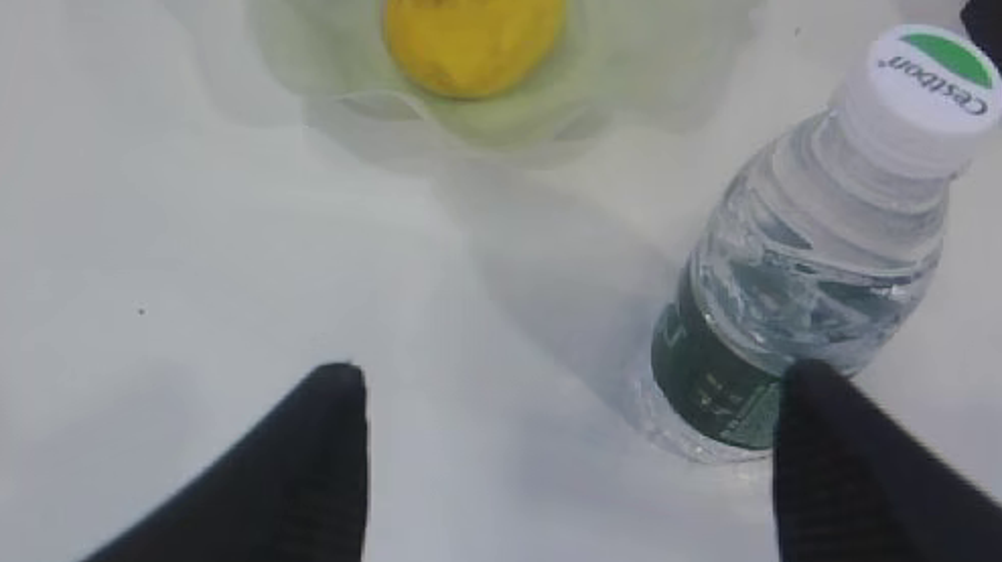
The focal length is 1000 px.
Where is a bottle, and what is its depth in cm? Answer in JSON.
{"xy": [818, 254], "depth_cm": 24.2}
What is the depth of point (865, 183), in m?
0.226
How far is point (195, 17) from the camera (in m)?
0.418
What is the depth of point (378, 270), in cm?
36.4
